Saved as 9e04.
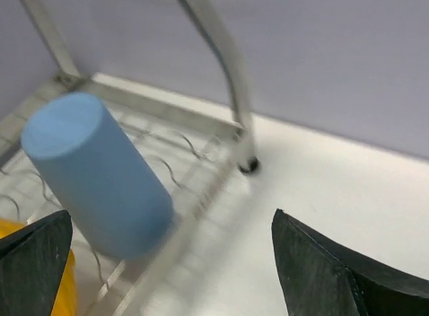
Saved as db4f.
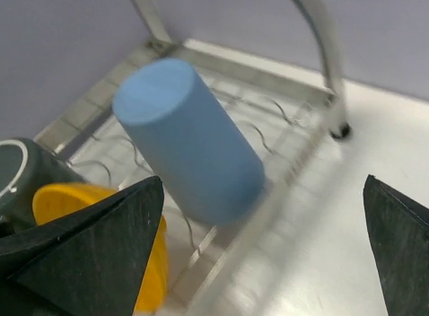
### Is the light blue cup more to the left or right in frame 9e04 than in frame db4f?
left

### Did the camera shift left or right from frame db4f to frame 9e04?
right

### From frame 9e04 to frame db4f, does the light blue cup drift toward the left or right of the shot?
right

